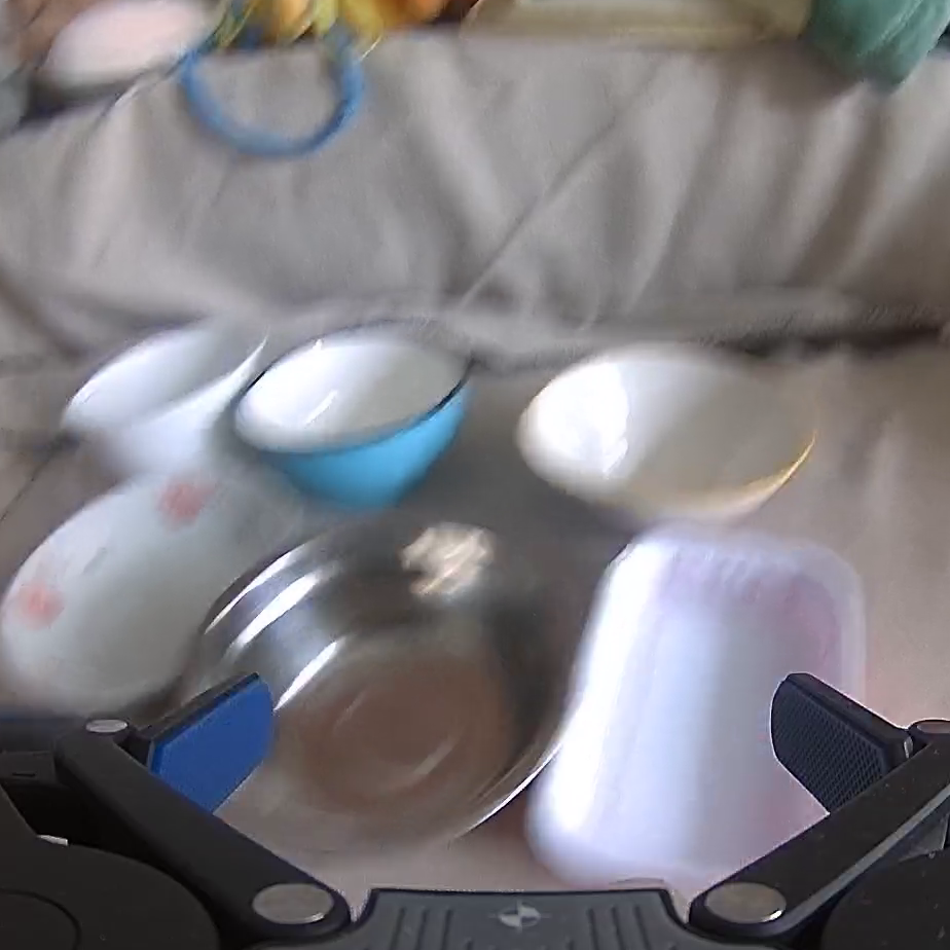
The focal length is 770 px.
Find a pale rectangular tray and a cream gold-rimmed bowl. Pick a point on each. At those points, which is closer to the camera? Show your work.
Pale rectangular tray: pixel (695, 688), depth ≈ 35.4 cm
Cream gold-rimmed bowl: pixel (664, 431), depth ≈ 47.0 cm
Comparison: 35.4 < 47.0
Closer to the camera: pale rectangular tray
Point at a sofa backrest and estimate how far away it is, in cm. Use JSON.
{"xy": [510, 184], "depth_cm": 61.1}
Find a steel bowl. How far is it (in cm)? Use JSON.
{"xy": [376, 688], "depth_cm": 36.8}
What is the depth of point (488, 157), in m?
0.60
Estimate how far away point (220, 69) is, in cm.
56.5
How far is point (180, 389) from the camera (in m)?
0.53
